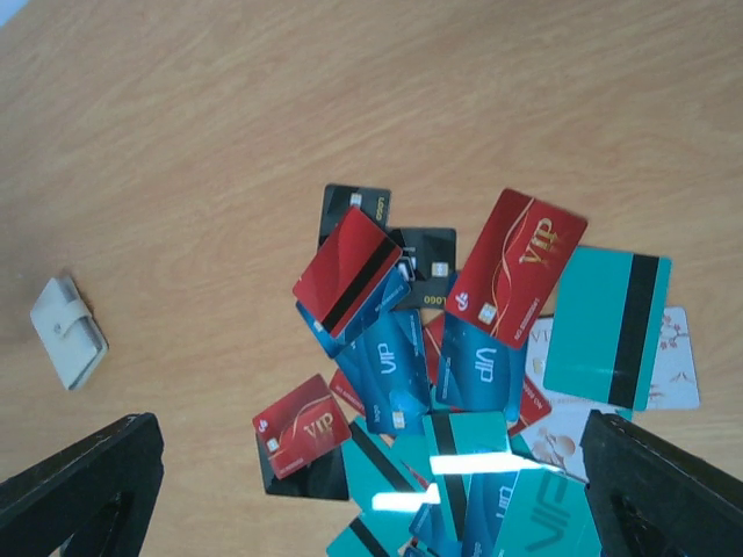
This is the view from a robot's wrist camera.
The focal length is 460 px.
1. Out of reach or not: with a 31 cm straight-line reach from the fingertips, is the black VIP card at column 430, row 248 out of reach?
No.
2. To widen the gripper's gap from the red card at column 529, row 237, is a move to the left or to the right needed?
left
